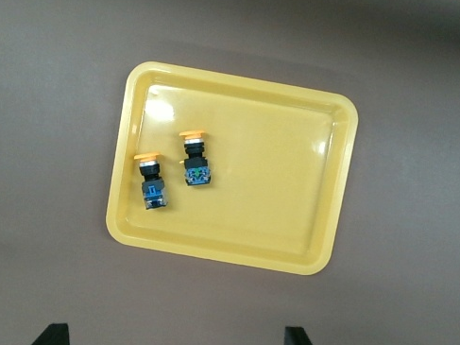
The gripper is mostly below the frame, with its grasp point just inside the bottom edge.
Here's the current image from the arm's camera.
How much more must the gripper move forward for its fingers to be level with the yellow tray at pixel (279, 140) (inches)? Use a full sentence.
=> The yellow tray at pixel (279, 140) lies ahead of the gripper tips, along the gripper axis, by 15.6 inches.
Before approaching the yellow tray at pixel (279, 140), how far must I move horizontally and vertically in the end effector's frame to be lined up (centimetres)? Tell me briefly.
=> Move 12.6 centimetres to the right and 10.5 centimetres up.
